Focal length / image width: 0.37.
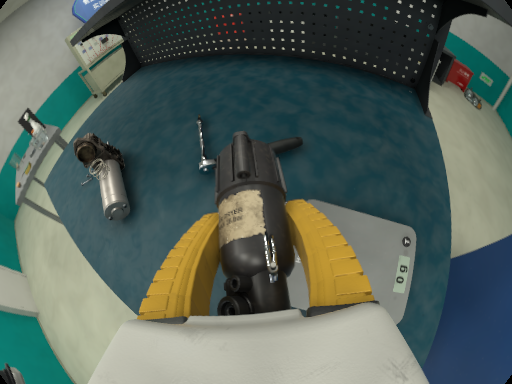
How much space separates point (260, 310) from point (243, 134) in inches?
5.10

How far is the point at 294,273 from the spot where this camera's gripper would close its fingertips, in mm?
135

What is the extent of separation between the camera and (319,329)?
0.117 ft

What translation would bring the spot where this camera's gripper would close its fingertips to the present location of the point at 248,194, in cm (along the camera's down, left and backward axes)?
(-2.5, 0.5, 3.5)

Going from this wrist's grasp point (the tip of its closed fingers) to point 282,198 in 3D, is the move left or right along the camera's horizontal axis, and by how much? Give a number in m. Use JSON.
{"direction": "right", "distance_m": 0.021}

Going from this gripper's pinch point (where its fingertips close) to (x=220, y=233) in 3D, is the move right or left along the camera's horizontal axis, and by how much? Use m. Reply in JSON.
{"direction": "left", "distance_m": 0.025}

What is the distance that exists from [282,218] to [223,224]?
4.1 cm

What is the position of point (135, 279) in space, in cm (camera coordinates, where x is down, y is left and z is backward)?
(16.9, 23.3, -28.8)

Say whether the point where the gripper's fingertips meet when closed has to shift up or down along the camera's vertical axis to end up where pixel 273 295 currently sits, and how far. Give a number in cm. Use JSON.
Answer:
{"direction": "down", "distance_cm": 3.2}

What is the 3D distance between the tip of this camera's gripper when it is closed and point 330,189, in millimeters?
208

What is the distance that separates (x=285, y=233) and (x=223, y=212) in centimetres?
4.6

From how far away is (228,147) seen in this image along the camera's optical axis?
0.163 metres

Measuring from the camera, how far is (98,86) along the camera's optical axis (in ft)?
8.271

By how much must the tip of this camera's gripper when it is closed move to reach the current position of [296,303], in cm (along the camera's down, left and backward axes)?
(12.9, -5.7, -6.4)

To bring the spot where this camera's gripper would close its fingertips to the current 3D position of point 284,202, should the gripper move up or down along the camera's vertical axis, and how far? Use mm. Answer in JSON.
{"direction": "up", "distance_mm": 19}

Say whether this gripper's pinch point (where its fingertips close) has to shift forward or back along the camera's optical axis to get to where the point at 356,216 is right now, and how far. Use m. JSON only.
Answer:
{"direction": "forward", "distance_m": 0.108}

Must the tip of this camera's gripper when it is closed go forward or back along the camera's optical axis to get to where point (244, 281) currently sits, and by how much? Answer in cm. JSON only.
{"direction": "back", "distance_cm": 6.6}

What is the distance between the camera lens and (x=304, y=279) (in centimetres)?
24.4

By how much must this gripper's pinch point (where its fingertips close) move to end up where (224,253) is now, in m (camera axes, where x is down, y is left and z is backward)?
(0.013, 0.020, 0.049)

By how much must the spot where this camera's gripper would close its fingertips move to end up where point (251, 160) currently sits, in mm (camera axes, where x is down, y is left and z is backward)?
(-52, 3, 19)
